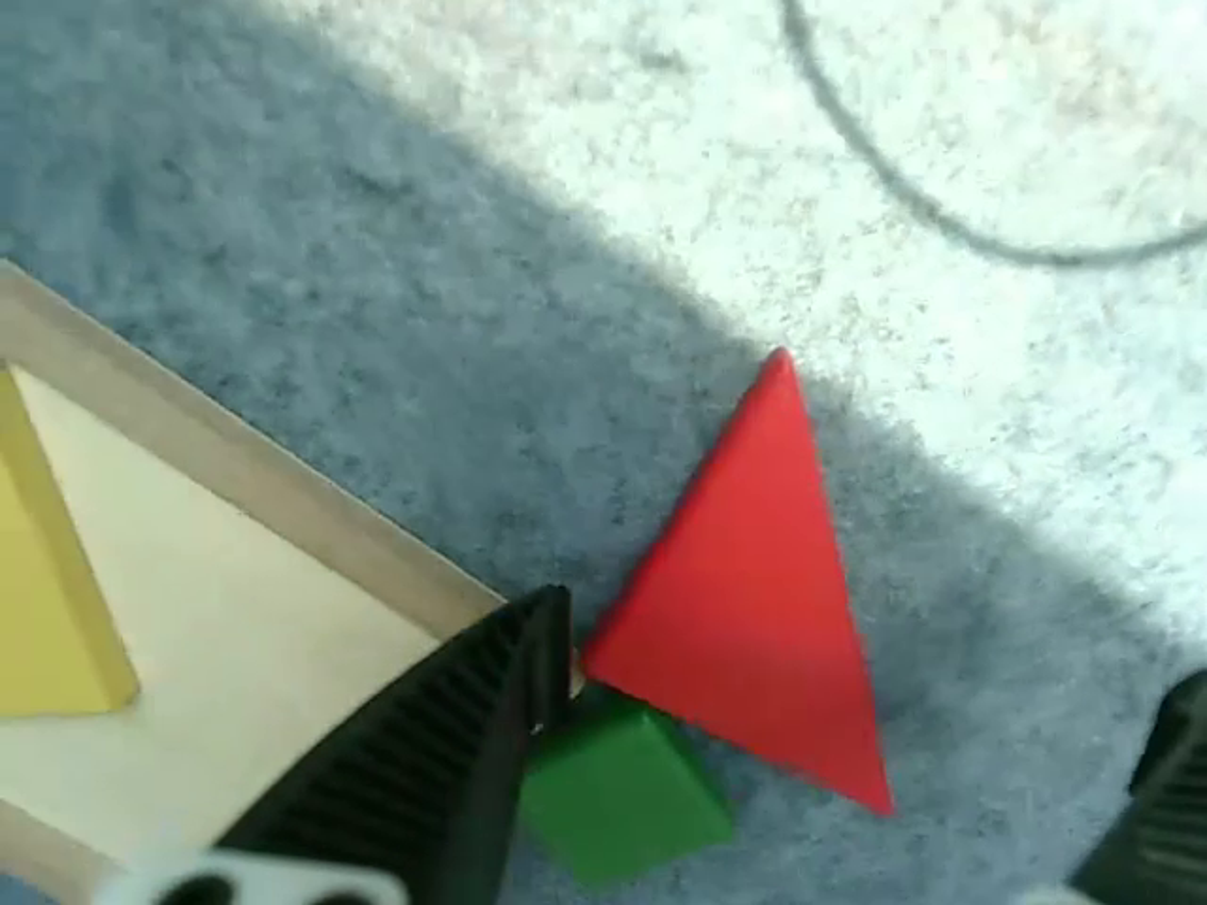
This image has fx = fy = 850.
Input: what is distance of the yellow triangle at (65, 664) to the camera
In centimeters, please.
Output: Approximately 15 cm.
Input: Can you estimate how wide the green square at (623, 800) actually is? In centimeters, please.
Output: Approximately 3 cm.
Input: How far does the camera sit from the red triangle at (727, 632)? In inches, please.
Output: Approximately 6 in.
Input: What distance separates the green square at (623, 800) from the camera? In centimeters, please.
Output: Approximately 16 cm.
